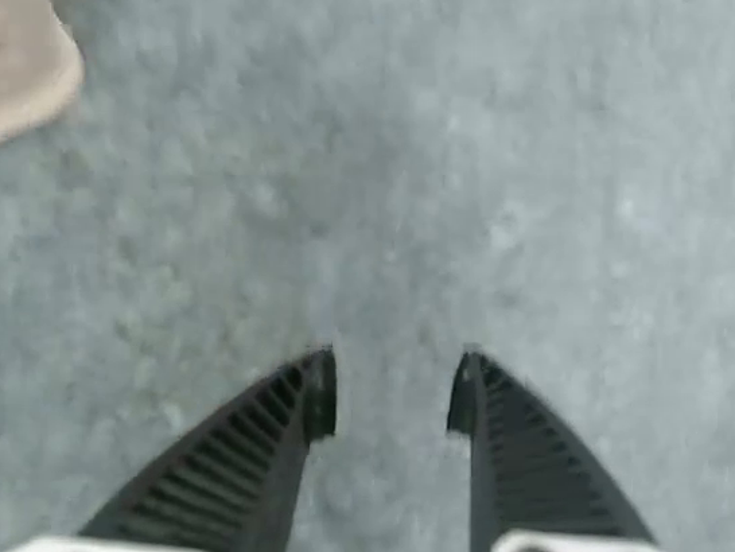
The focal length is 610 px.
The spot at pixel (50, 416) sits 14.9 centimetres from the camera.
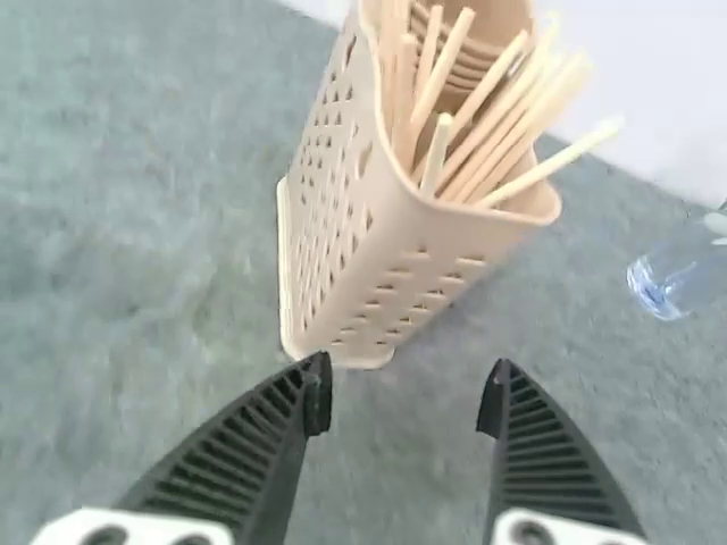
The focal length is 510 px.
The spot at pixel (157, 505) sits 7.7 centimetres from the camera.
